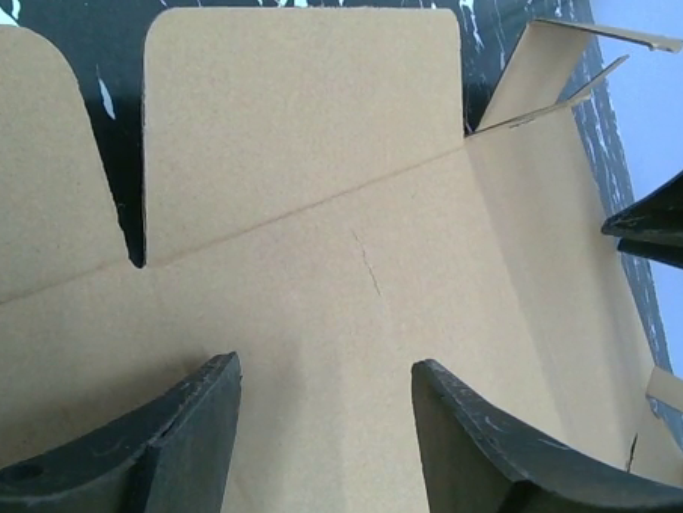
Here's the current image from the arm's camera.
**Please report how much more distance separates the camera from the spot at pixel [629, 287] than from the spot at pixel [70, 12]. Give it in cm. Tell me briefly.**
The spot at pixel [629, 287] is farther by 41.0 centimeters.

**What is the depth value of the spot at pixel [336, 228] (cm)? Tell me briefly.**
It's about 20.9 centimeters away.

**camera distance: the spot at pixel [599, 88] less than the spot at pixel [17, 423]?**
No

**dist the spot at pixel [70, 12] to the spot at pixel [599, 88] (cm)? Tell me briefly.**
Just about 63.2 centimeters.

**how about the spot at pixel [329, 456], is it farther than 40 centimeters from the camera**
No

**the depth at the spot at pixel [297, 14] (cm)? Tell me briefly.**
Looks like 18.6 centimeters.

